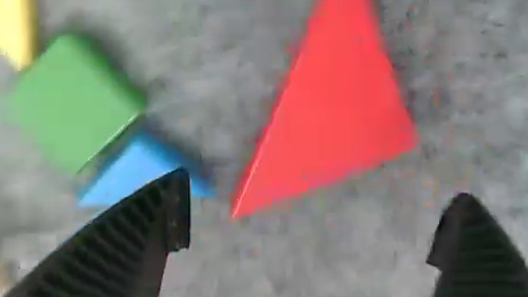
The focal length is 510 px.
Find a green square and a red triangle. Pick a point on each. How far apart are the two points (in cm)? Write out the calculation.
Green square: at (72, 101), depth ≈ 16.7 cm
Red triangle: at (338, 101), depth ≈ 16.9 cm
Gap in the image plane ≈ 8.8 cm
Depth gap = 16.9 − 16.7 = 0.2 cm
Total distance = √(gap in the image plane² + depth gap²) = √(8.8² + 0.2²) = 8.8 cm
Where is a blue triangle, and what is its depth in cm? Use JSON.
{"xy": [140, 173], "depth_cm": 17.4}
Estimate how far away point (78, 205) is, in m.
0.192
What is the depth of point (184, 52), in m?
0.170
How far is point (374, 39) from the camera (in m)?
0.161
